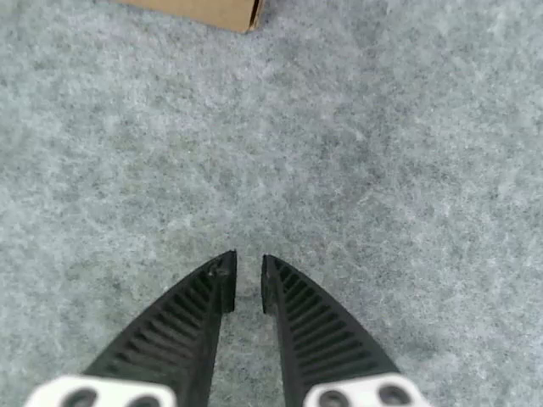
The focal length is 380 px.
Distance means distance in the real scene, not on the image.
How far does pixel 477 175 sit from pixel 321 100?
0.070 metres

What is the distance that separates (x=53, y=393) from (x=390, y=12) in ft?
0.537

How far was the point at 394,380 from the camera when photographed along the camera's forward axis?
7.7 cm

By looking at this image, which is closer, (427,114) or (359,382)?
(359,382)

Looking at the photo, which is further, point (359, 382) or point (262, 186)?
point (262, 186)

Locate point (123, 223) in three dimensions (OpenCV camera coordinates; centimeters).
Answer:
(-5.4, 0.7, 13.3)

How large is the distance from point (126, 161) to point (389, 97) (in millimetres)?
102

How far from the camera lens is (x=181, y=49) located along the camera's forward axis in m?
0.140

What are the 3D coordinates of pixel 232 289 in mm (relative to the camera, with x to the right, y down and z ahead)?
(-14, 27, 121)

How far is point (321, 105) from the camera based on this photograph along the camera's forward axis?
0.481 feet

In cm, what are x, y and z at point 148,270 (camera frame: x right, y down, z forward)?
(-4.5, 2.3, 13.3)

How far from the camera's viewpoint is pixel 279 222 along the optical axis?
14.1 cm

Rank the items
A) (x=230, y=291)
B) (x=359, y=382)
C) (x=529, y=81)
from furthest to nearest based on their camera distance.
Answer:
(x=529, y=81) > (x=230, y=291) > (x=359, y=382)

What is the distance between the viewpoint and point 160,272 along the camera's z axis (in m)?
0.133

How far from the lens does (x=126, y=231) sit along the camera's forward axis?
5.23 inches

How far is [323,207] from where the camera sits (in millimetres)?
144

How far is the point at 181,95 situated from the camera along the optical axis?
0.139 m

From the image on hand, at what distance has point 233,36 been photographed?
0.143 meters

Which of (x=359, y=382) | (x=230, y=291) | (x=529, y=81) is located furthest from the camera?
(x=529, y=81)

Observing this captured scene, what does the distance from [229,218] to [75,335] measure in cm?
6.4

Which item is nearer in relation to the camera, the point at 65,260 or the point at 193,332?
the point at 193,332

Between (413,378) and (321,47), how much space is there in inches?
5.17

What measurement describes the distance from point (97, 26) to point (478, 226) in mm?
162
